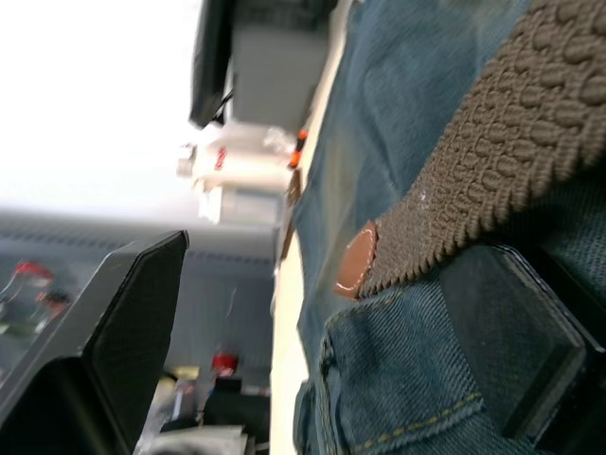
Looking at this photo, would you say pixel (426,427) is nearer to the camera than pixel (485,252)?
A. No
B. Yes
A.
Tell me how far into the scene pixel (487,174) sits, measured from the camera.
A. 309 millimeters
B. 75 millimeters
C. 628 millimeters
D. 152 millimeters
B.
What's the camera's distance to the strap at pixel (492,141)?
A. 315 millimeters
B. 35 millimeters
C. 73 millimeters
D. 152 millimeters
C.
For the log: distance between the strap at pixel (492,141) and pixel (577,367)?
A. 26 millimeters
B. 42 millimeters
B.
